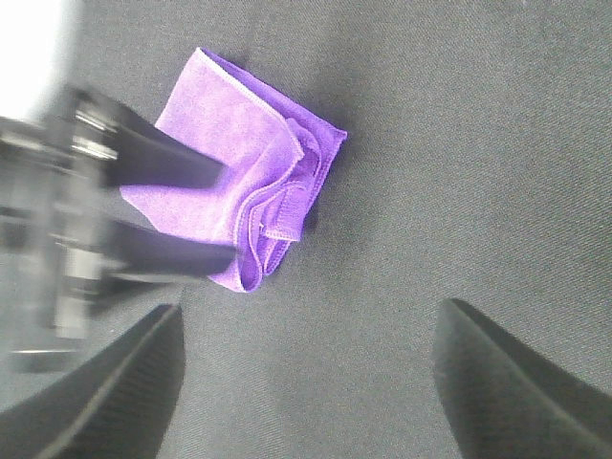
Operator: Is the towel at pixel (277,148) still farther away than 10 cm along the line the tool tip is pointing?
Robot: Yep.
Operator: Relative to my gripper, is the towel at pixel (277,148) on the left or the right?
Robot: left
